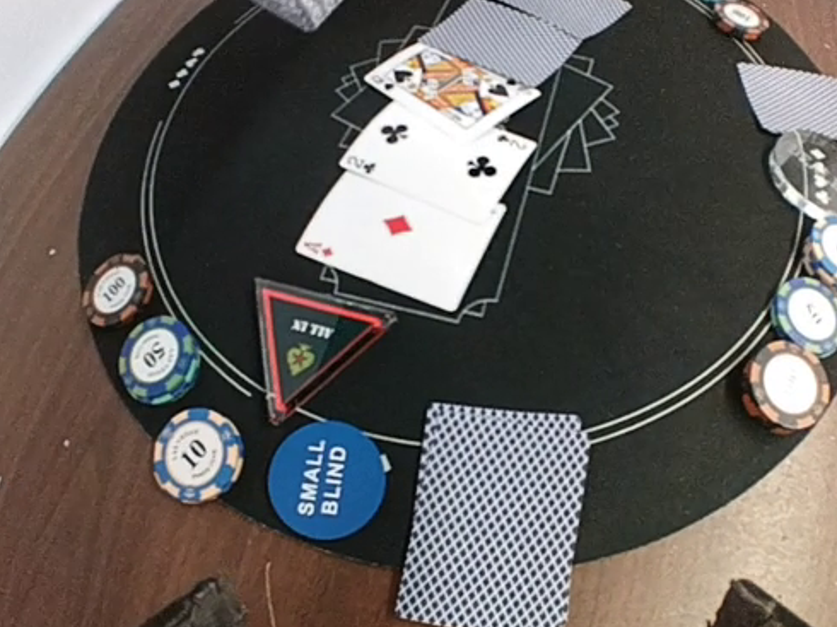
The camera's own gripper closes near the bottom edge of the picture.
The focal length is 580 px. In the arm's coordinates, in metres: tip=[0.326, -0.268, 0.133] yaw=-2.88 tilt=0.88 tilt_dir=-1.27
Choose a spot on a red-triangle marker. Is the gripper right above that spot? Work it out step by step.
Red-triangle marker: at (315, 334)
Where the gripper would land: (490, 605)
Offset right in the picture ≈ -0.076 m
Offset up in the picture ≈ 0.110 m
Picture right, in the arm's axes = (cos(yaw), sin(yaw)) = (cos(-2.88), sin(-2.88)) = (-0.966, -0.259)
Picture up, in the arm's axes = (-sin(yaw), cos(yaw)) = (0.259, -0.966)
Move = offset right · picture right + offset up · picture up = -0.076 · (-0.966, -0.259) + 0.110 · (0.259, -0.966) = (0.102, -0.087) m
Goal = tip + move = (0.326, -0.268) + (0.102, -0.087) = (0.428, -0.355) m
Length of the move = √(0.102² + (-0.087)²) = 0.134 m
Lined up (within 0.02 m)? 0.134 ≥ 0.02, so no
